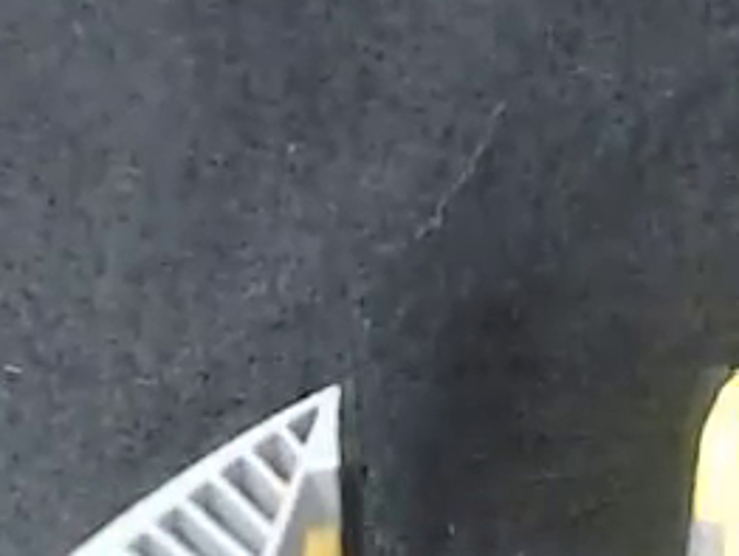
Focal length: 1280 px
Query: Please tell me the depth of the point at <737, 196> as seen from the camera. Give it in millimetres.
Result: 131mm
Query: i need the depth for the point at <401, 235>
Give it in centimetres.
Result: 13.7cm
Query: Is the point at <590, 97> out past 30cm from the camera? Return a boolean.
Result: false
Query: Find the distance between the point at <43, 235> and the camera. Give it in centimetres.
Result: 14.3cm
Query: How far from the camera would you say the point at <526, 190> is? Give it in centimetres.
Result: 13.4cm
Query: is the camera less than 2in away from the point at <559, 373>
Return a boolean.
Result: false
